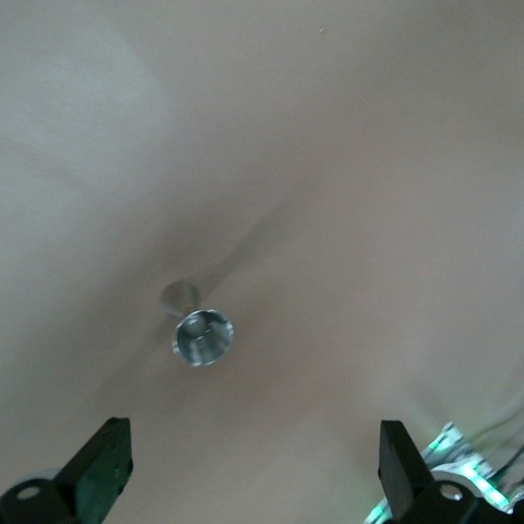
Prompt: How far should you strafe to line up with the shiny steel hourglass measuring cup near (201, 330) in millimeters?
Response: left by 59

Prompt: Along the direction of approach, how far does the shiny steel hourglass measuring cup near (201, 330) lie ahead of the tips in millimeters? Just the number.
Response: 192

